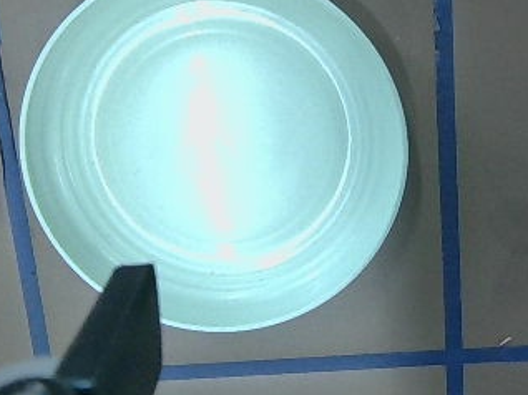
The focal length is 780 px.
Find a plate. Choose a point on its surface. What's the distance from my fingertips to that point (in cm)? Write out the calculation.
Where the fingertips would meet: pixel (391, 278), depth ≈ 15.9 cm
Plate: pixel (213, 126), depth ≈ 41.3 cm
Forward = object depth - fingertip depth = 41.3 - 15.9 = 25.4 cm
Right of the fingertips ≈ -7.6 cm
Down from the fingertips ≈ -1.9 cm
Total distance = √(forward² + right² + down²) = √(25.4² + (-7.6)² + (-1.9)²) = 26.6 cm
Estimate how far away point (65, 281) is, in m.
0.443
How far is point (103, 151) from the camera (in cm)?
41.6
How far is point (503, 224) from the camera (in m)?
0.431
